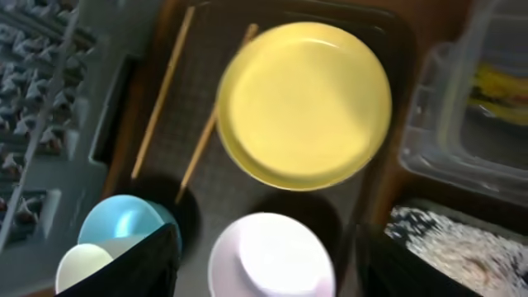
Operator: Determine the physical width of the yellow plate at (303, 102).
Robot: 18.6 centimetres
Operator: Where along the depth axis is the yellow plate at (303, 102), counting from the camera?
Robot: 30.6 centimetres
